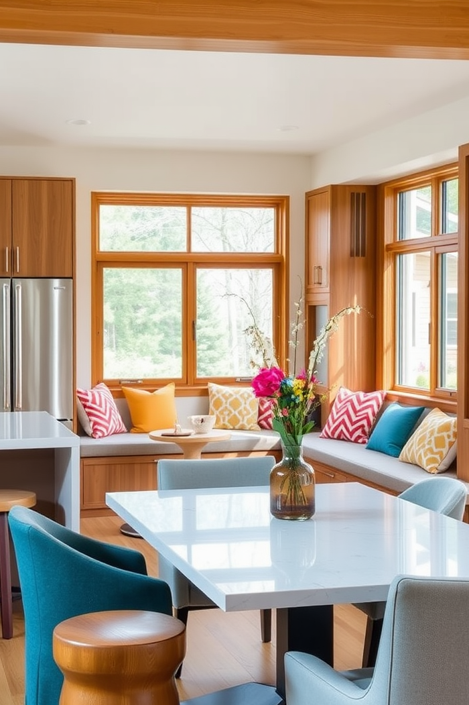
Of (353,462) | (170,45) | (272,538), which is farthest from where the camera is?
(353,462)

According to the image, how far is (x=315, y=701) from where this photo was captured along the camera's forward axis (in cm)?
237

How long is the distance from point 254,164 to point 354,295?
4.34 ft

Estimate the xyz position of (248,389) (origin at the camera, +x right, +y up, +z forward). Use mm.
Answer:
(114, -294, 8048)

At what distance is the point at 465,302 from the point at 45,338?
2.96 m

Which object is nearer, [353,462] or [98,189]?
[353,462]

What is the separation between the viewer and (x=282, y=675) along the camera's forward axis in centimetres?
326

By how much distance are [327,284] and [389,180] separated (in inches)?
35.0

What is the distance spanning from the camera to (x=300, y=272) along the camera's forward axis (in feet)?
26.8

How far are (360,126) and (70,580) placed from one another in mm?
4489

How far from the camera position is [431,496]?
3721mm

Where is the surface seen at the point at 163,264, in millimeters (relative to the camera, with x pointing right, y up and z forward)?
(-570, 700, 8054)

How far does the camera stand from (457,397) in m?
5.92

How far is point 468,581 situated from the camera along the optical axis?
6.69 feet

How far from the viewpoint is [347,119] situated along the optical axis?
255 inches

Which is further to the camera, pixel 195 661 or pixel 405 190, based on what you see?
pixel 405 190

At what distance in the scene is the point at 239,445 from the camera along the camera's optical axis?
24.5 ft

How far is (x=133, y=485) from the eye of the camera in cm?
728

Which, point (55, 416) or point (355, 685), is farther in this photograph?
point (55, 416)

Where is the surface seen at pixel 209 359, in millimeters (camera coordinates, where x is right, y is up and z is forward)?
(-204, -55, 8178)

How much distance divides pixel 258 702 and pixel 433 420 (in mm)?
3327

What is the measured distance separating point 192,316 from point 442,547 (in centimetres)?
543

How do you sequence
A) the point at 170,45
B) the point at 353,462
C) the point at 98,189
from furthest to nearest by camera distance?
the point at 98,189 > the point at 353,462 > the point at 170,45
